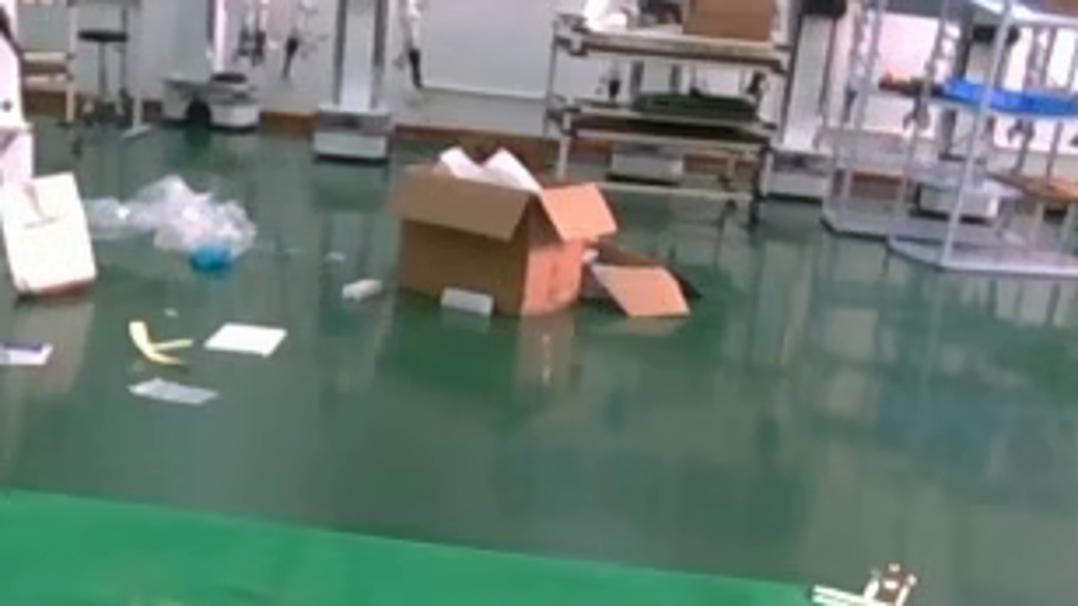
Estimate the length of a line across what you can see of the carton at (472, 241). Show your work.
Physical size ≈ 62.7 cm
Edges: (400, 235), (581, 252)
Size in pixels = √((581 − 400)² + (252 − 235)²) = 182 px
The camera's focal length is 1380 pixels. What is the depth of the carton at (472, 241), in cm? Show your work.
Depth = focal length × physical size ÷ size in pixels = 1380 × 62.7 ÷ 182 = 475.4 cm
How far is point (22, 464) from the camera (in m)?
3.08
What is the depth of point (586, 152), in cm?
679.9
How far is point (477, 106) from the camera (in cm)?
678.7
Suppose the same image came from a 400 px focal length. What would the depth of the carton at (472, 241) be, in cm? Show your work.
Depth = focal length × physical size ÷ size in pixels = 400 × 62.7 ÷ 182 = 137.8 cm
